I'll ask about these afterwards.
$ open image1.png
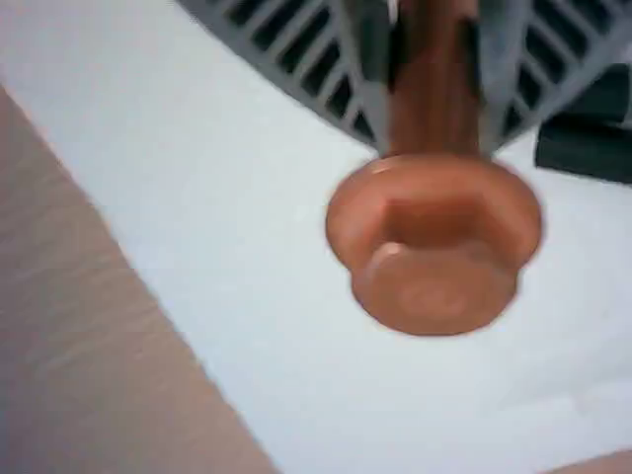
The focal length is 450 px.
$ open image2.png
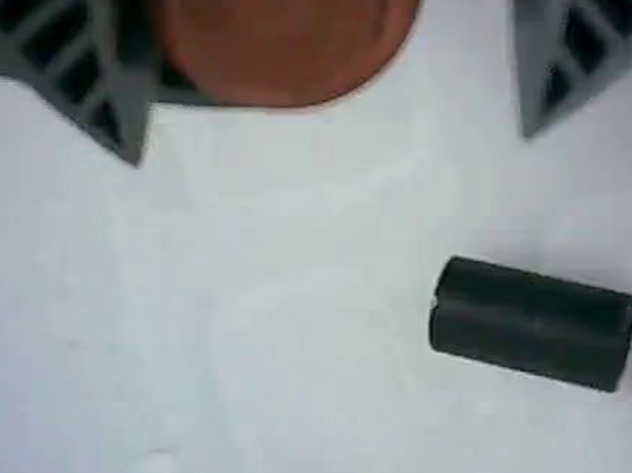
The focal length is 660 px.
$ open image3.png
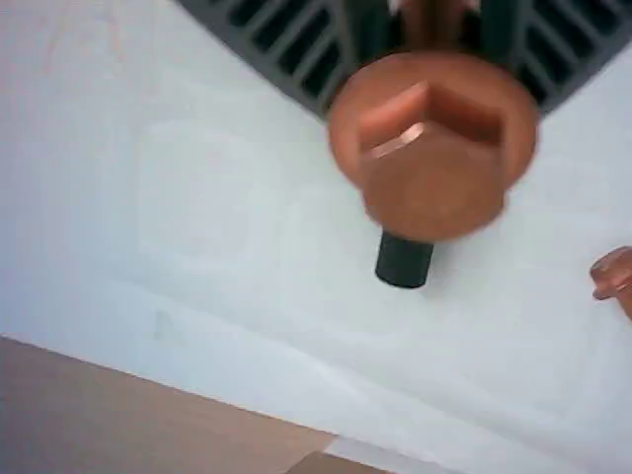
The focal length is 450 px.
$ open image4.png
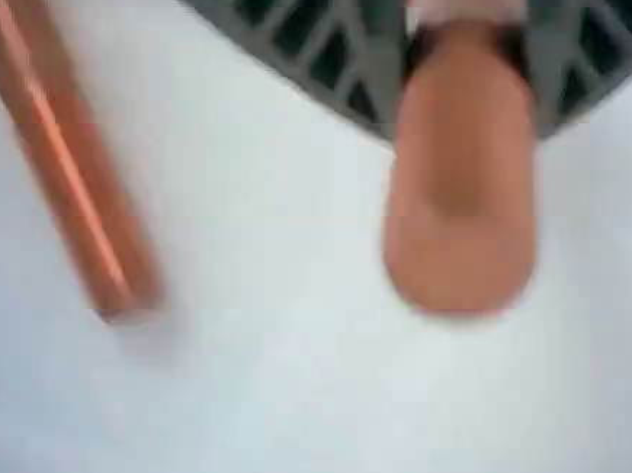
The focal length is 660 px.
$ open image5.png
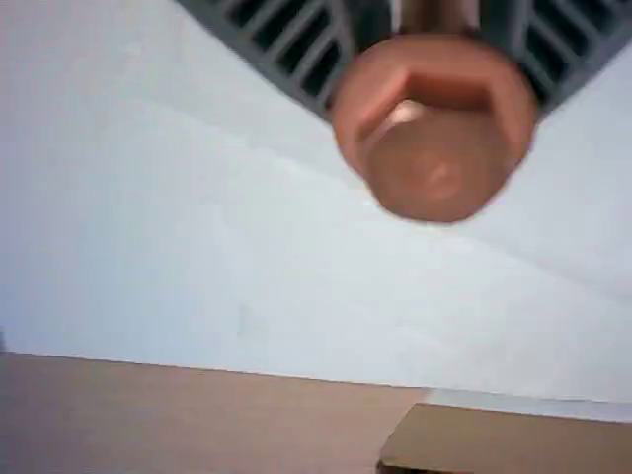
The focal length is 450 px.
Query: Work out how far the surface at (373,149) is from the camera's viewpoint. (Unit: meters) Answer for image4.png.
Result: 0.170 m
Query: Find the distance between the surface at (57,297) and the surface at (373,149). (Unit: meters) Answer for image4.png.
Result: 0.092 m
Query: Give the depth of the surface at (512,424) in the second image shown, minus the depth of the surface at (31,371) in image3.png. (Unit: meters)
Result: 0.037 m
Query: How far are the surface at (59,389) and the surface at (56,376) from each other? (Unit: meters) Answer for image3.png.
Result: 0.008 m
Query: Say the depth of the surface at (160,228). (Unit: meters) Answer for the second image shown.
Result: 0.239 m
